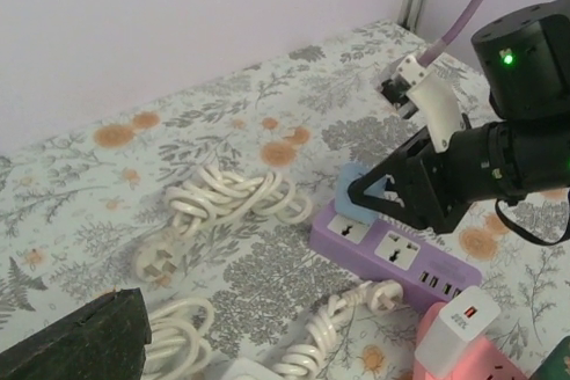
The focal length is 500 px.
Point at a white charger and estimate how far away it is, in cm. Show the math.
Location: (472, 311)
Edges: (424, 367), (486, 292)
Size in pixels = √((486 − 424)² + (367 − 292)²) = 97 px
Physical size ≈ 7.0 cm
Depth = focal length × physical size / size in pixels = 500 × 7.0 / 97 = 36.1 cm
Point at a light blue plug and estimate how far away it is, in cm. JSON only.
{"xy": [356, 212], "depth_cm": 46.1}
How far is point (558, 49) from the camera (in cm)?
29.6
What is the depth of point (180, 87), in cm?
62.5
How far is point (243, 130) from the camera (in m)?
0.592
